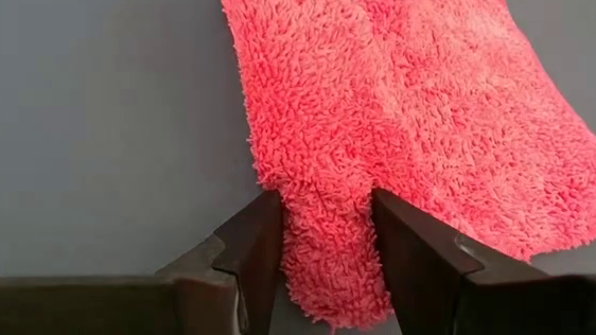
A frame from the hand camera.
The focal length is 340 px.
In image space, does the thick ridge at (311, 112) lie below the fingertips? no
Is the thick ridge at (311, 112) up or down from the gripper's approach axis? up
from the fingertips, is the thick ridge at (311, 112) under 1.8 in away yes
